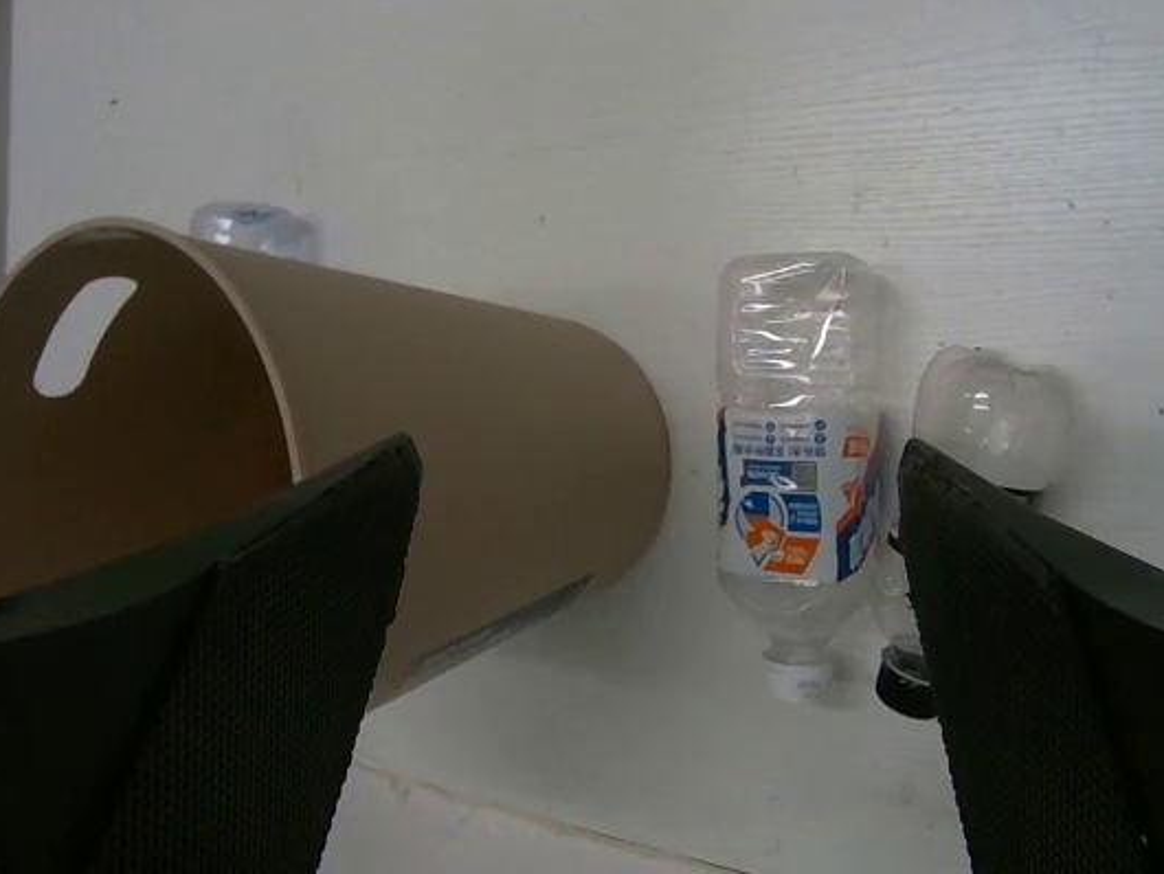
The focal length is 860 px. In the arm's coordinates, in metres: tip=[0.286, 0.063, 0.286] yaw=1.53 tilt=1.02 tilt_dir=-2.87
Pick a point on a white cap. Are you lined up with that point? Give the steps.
White cap: pixel (791, 681)
Going straight down, the gripper lands at: (949, 431)
Gap right in the picture ≈ -0.060 m
Gap up in the picture ≈ -0.110 m
Picture right, in the arm's axes = (cos(yaw), sin(yaw)) = (cos(1.53), sin(1.53)) = (0.041, 0.999)
Picture up, in the arm's axes = (-sin(yaw), cos(yaw)) = (-0.999, 0.041)
Move = gap right · picture right + gap up · picture up = -0.060 · (0.041, 0.999) + (-0.110) · (-0.999, 0.041) = (0.107, -0.064) m
New position = tip + move = (0.286, 0.063) + (0.107, -0.064) = (0.393, -0.001) m
Distance to move = √(0.107² + (-0.064)²) = 0.125 m
Lined up (within 0.02 m)? 0.125 ≥ 0.02, so no
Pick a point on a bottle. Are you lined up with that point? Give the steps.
Bottle: pixel (796, 348)
Going straight down, the gripper lands at: (949, 431)
Gap right in the picture ≈ -0.068 m
Gap up in the picture ≈ 0.039 m
Picture right, in the arm's axes = (cos(yaw), sin(yaw)) = (cos(1.53), sin(1.53)) = (0.041, 0.999)
Picture up, in the arm's axes = (-sin(yaw), cos(yaw)) = (-0.999, 0.041)
Move = gap right · picture right + gap up · picture up = -0.068 · (0.041, 0.999) + 0.039 · (-0.999, 0.041) = (-0.042, -0.066) m
New position = tip + move = (0.286, 0.063) + (-0.042, -0.066) = (0.244, -0.003) m
Distance to move = √((-0.042)² + (-0.066)²) = 0.078 m
Lined up (within 0.02 m)? 0.078 ≥ 0.02, so no
